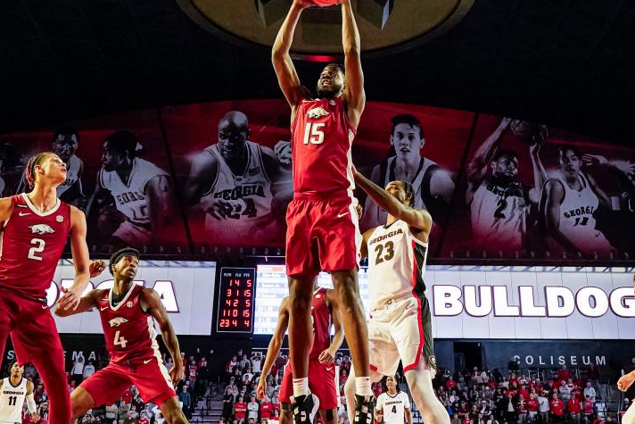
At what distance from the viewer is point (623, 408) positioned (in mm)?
20885

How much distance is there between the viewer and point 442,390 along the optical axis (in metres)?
20.5

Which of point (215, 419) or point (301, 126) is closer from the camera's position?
point (301, 126)

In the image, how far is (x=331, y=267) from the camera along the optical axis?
3955mm

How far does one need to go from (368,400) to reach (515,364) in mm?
19978

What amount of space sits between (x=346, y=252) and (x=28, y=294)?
2182 mm

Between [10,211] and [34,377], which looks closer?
[10,211]

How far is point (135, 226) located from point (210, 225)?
266cm

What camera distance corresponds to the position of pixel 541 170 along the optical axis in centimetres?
2385

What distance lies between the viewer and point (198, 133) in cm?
2426

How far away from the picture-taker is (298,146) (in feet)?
14.3

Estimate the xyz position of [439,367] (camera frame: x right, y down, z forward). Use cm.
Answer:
(421, 537, 2225)

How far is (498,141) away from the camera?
24.0 m

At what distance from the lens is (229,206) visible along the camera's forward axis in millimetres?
23387

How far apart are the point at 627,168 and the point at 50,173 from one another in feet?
77.4

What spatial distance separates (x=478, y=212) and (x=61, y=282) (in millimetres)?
14747

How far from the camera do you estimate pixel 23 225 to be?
4542 mm

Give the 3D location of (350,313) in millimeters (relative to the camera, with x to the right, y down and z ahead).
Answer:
(205, 621, 3945)

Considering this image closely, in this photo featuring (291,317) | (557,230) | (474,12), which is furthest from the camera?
(557,230)

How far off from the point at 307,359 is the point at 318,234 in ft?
2.62

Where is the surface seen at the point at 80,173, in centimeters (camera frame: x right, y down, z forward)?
(-850, -138, 2363)

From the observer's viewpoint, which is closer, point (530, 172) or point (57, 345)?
point (57, 345)

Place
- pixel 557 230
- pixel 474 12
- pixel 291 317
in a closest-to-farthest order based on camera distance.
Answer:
pixel 291 317 < pixel 474 12 < pixel 557 230
